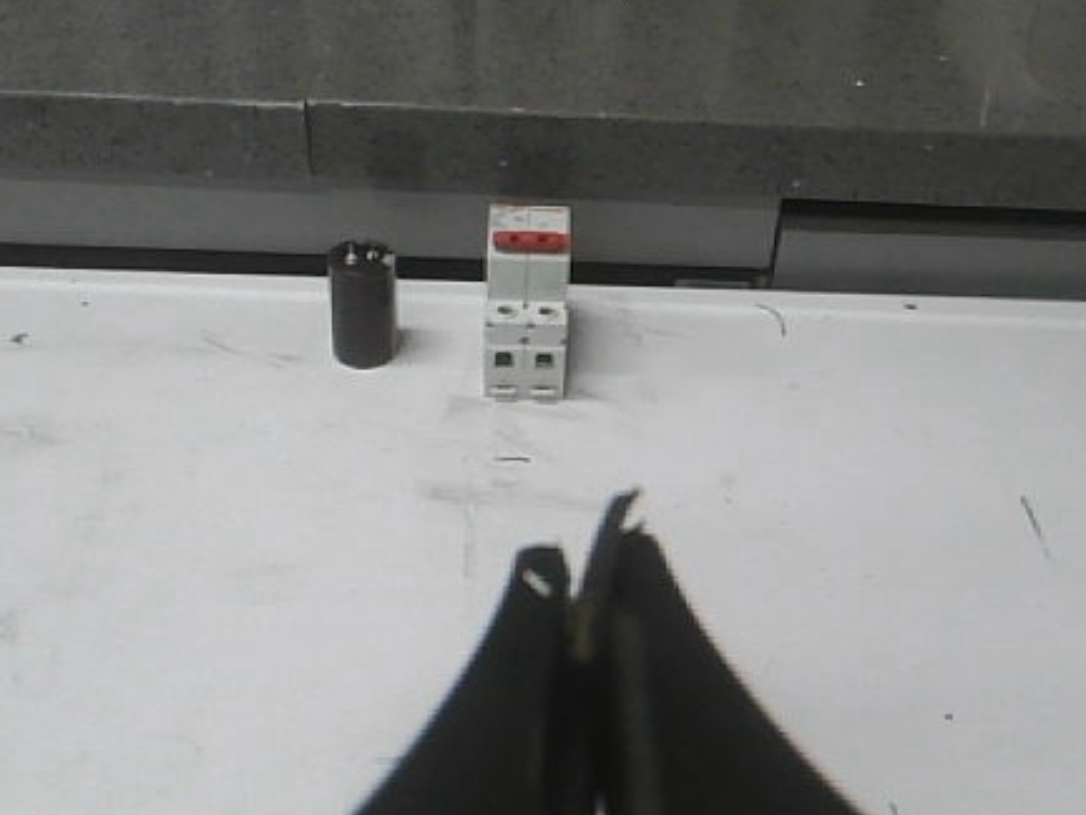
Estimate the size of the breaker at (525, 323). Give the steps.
Physical size ~ 8.2 cm
Edge pixels: (524, 396), (529, 208)
Size in pixels = sqrt((529 - 524)**2 + (396 - 208)**2) = 188 px
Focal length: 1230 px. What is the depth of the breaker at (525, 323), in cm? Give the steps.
Depth = focal length * physical size / size in pixels = 1230 * 8.2 / 188 = 53.6 cm
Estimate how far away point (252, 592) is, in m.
0.443
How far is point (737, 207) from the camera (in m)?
0.605
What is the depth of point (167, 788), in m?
0.377
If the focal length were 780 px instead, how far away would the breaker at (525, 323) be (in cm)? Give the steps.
Depth = focal length * physical size / size in pixels = 780 * 8.2 / 188 = 34.0 cm
